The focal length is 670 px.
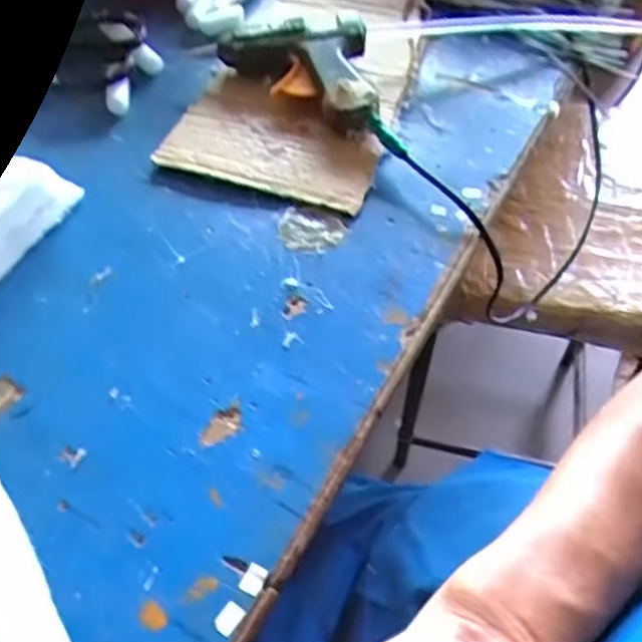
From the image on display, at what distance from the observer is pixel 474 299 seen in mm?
687

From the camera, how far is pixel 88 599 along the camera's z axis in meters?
0.29

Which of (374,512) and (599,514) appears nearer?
(599,514)

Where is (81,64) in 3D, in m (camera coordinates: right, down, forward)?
(-0.190, -0.203, 0.531)

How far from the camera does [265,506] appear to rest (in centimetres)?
31.5

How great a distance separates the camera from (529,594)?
0.822 ft

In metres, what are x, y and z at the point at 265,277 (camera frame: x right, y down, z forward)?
(-0.033, -0.026, 0.399)

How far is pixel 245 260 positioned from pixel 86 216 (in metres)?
0.11

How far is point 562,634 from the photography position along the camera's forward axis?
24.5 cm

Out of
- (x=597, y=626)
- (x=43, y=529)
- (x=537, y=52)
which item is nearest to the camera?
(x=597, y=626)

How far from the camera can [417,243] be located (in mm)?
417

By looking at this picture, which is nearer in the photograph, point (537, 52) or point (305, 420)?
point (305, 420)

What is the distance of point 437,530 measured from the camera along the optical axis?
39.6 centimetres

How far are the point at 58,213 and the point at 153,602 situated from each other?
251 millimetres

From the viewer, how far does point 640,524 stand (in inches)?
10.81

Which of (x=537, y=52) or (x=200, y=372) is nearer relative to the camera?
(x=200, y=372)

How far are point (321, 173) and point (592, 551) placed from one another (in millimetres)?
283

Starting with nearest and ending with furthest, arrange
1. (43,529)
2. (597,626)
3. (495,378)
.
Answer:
(597,626)
(43,529)
(495,378)

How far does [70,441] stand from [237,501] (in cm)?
9.2

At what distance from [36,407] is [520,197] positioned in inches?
22.16

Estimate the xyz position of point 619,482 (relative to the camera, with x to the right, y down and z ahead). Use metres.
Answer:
(0.126, 0.068, 0.284)

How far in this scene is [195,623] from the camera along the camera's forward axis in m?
0.28

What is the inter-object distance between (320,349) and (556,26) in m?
0.34
